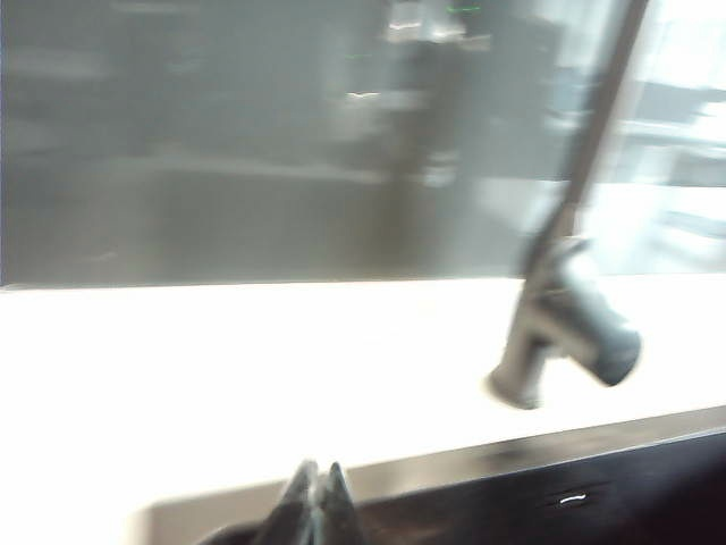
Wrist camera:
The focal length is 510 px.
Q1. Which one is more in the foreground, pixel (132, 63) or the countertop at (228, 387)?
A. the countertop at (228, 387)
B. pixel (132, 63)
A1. B.

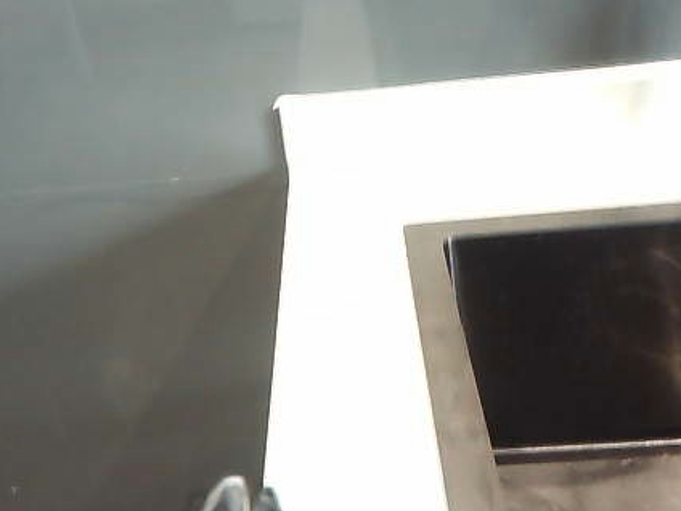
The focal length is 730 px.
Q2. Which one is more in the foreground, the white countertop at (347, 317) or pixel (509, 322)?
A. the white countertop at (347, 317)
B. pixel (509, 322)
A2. A.

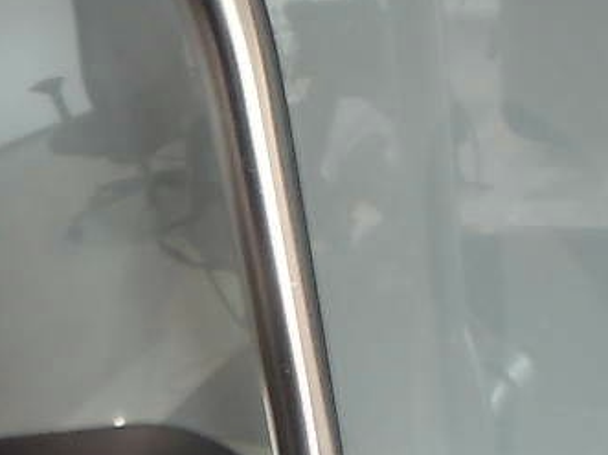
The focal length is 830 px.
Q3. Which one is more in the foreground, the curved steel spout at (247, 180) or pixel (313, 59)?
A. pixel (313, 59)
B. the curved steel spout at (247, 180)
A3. B.

